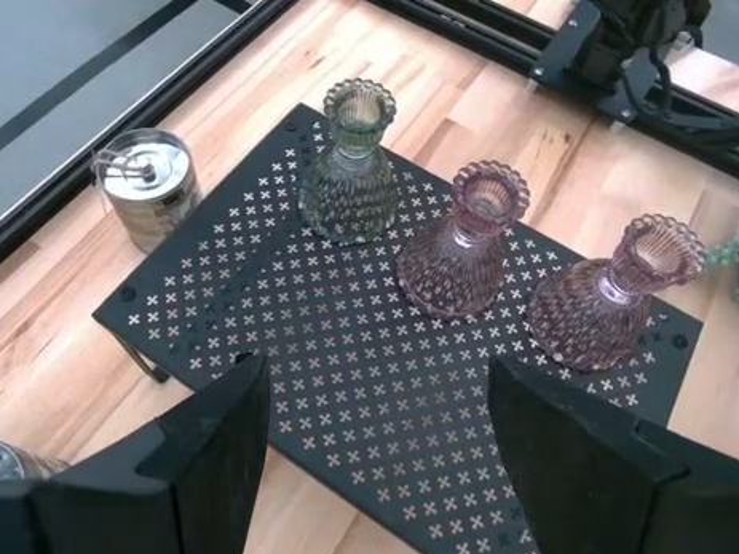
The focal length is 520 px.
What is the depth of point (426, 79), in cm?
60.4
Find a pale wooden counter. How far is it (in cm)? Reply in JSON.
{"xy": [61, 345], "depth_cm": 44.3}
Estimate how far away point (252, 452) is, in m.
0.09
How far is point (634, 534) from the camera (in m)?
0.06
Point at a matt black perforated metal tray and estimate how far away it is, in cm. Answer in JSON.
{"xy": [348, 398], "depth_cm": 29.8}
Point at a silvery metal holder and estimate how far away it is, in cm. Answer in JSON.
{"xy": [146, 189], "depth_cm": 41.3}
